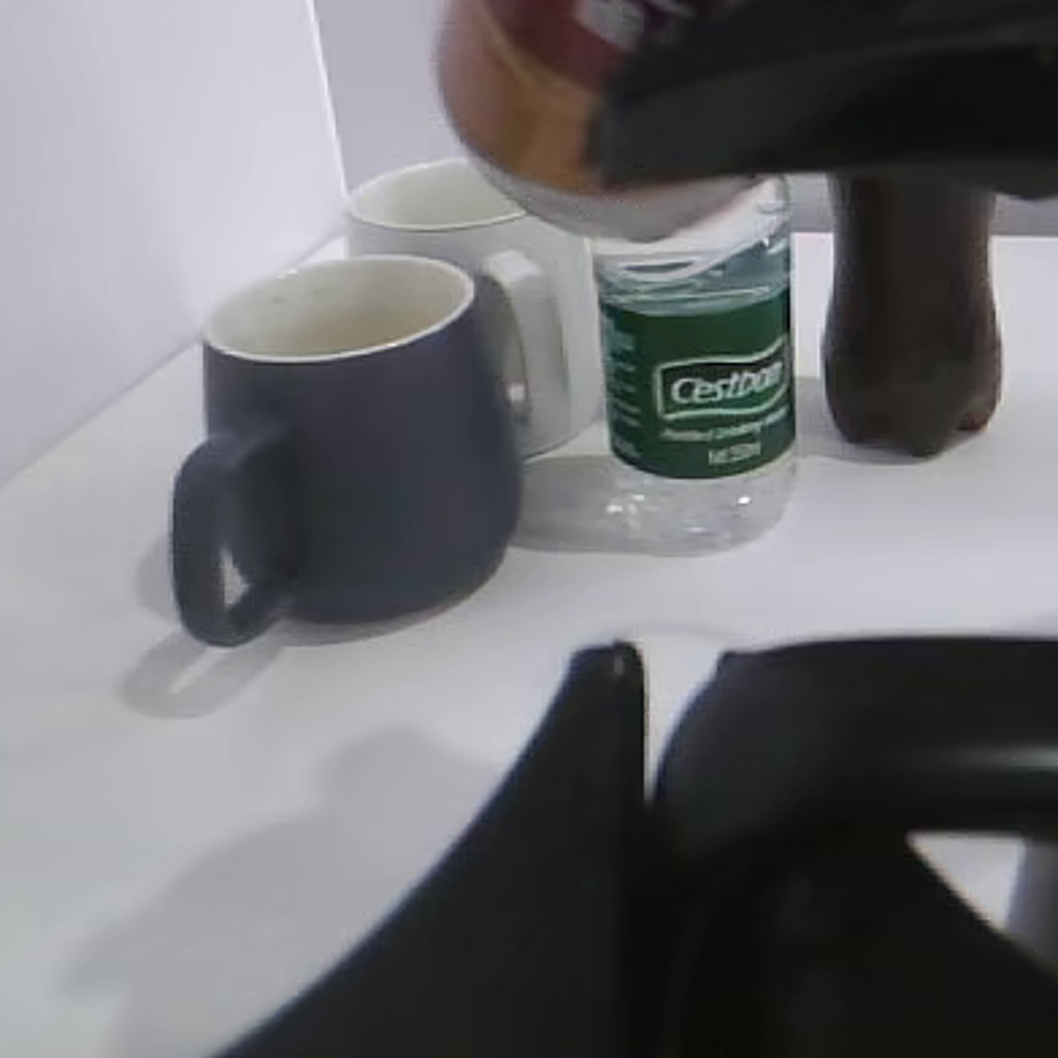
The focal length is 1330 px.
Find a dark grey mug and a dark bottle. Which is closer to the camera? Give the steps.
Dark grey mug: at (363, 450), depth ≈ 35.4 cm
Dark bottle: at (913, 312), depth ≈ 42.4 cm
Depths: 35.4 < 42.4
Closer: dark grey mug
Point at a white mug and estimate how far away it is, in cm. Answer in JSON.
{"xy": [455, 215], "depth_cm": 46.9}
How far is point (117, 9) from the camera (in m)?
0.527
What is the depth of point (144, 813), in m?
0.318
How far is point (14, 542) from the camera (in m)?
0.435
